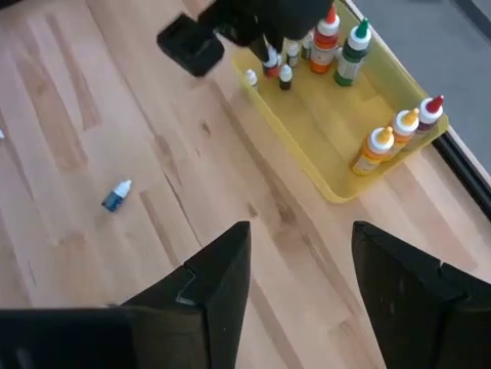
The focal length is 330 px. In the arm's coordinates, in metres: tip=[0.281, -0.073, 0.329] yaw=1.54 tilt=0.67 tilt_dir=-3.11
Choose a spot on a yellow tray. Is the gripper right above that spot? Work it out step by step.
Yellow tray: at (322, 116)
Where the gripper would land: (296, 276)
Offset right in the picture ≈ 0.042 m
Offset up in the picture ≈ 0.231 m
Picture right, in the arm's axes = (cos(yaw), sin(yaw)) = (cos(1.54), sin(1.54)) = (0.031, 1.000)
Picture up, in the arm's axes = (-sin(yaw), cos(yaw)) = (-1.000, 0.031)
Move = offset right · picture right + offset up · picture up = 0.042 · (0.031, 1.000) + 0.231 · (-1.000, 0.031) = (-0.230, 0.049) m
Target = tip + move = (0.281, -0.073) + (-0.230, 0.049) = (0.051, -0.024) m
Length of the move = √((-0.230)² + 0.049²) = 0.235 m
Lined up (within 0.02 m)? 0.235 ≥ 0.02, so no
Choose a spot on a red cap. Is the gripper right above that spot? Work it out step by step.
Red cap: at (434, 106)
Where the gripper would land: (296, 276)
Offset right in the picture ≈ 0.163 m
Offset up in the picture ≈ 0.190 m
Picture right, in the arm's axes = (cos(yaw), sin(yaw)) = (cos(1.54), sin(1.54)) = (0.031, 1.000)
Picture up, in the arm's axes = (-sin(yaw), cos(yaw)) = (-1.000, 0.031)
Move = offset right · picture right + offset up · picture up = 0.163 · (0.031, 1.000) + 0.190 · (-1.000, 0.031) = (-0.185, 0.169) m
Target = tip + move = (0.281, -0.073) + (-0.185, 0.169) = (0.096, 0.096) m
Length of the move = √((-0.185)² + 0.169²) = 0.251 m
Lined up (within 0.02 m)? 0.251 ≥ 0.02, so no
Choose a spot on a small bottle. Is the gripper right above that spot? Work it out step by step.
Small bottle: at (356, 45)
Where the gripper would land: (296, 276)
Offset right in the picture ≈ 0.080 m
Offset up in the picture ≈ 0.286 m
Picture right, in the arm's axes = (cos(yaw), sin(yaw)) = (cos(1.54), sin(1.54)) = (0.031, 1.000)
Picture up, in the arm's axes = (-sin(yaw), cos(yaw)) = (-1.000, 0.031)
Move = offset right · picture right + offset up · picture up = 0.080 · (0.031, 1.000) + 0.286 · (-1.000, 0.031) = (-0.284, 0.089) m
Target = tip + move = (0.281, -0.073) + (-0.284, 0.089) = (-0.003, 0.016) m
Length of the move = √((-0.284)² + 0.089²) = 0.298 m
Lined up (within 0.02 m)? 0.298 ≥ 0.02, so no
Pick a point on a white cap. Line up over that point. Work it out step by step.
White cap: at (285, 71)
Where the gripper would land: (296, 276)
Offset right in the picture ≈ -0.013 m
Offset up in the picture ≈ 0.280 m
Picture right, in the arm's axes = (cos(yaw), sin(yaw)) = (cos(1.54), sin(1.54)) = (0.031, 1.000)
Picture up, in the arm's axes = (-sin(yaw), cos(yaw)) = (-1.000, 0.031)
Move = offset right · picture right + offset up · picture up = -0.013 · (0.031, 1.000) + 0.280 · (-1.000, 0.031) = (-0.280, -0.004) m
Target = tip + move = (0.281, -0.073) + (-0.280, -0.004) = (0.001, -0.077) m
Length of the move = √((-0.280)² + (-0.004)²) = 0.280 m
Lined up before moving (within 0.02 m)? 0.280 ≥ 0.02, so no
